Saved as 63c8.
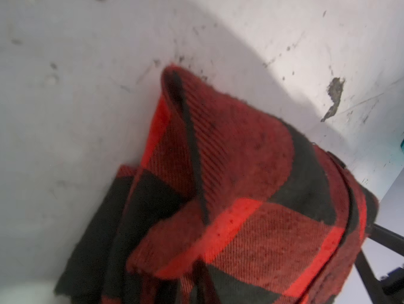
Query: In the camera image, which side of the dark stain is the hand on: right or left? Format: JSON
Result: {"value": "left"}
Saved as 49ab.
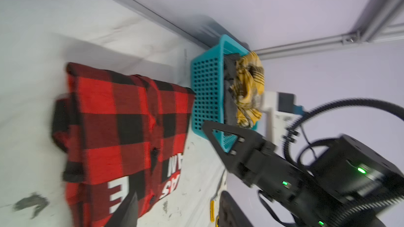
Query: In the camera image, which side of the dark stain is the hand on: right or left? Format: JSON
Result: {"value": "right"}
